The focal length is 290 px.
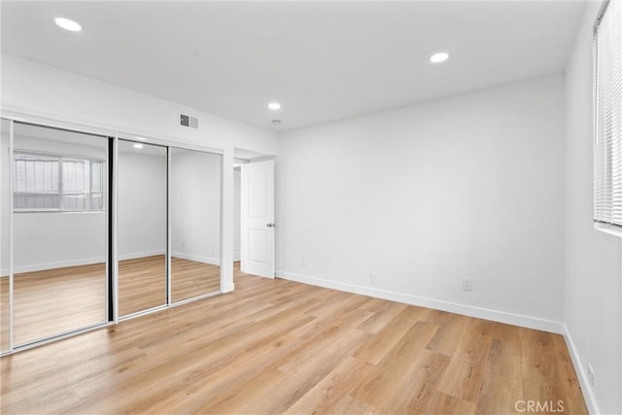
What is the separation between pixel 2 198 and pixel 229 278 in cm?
268

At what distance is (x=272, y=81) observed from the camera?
3.17 meters

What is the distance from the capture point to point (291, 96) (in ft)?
11.9

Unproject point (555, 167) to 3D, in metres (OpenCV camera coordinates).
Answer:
(2.53, -0.41, 2.96)

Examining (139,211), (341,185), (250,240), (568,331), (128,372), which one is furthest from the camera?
(250,240)

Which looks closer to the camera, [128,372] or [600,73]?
[600,73]

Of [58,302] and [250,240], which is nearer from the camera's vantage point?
[58,302]

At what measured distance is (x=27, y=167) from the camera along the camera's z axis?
2691 millimetres

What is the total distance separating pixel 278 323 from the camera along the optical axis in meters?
3.25

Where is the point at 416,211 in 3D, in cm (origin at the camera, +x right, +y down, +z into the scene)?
(141, 5, 383)

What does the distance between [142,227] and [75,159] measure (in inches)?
39.2

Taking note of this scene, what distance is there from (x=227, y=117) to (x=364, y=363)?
3.79 meters

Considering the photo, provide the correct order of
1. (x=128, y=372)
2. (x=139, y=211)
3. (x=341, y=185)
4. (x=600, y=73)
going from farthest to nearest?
(x=341, y=185) > (x=139, y=211) > (x=128, y=372) > (x=600, y=73)

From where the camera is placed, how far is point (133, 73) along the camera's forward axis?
2.95 meters

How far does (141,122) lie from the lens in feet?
11.3

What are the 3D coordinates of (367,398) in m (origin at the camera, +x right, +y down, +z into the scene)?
(0.39, 1.31, 1.96)

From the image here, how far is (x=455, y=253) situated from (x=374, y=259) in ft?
3.62

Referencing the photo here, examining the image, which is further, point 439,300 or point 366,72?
point 439,300

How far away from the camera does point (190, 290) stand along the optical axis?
4.07 meters

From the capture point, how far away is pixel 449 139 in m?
3.59

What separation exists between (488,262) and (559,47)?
2.20 meters

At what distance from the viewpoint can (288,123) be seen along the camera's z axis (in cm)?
479

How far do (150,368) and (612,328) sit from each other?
302cm
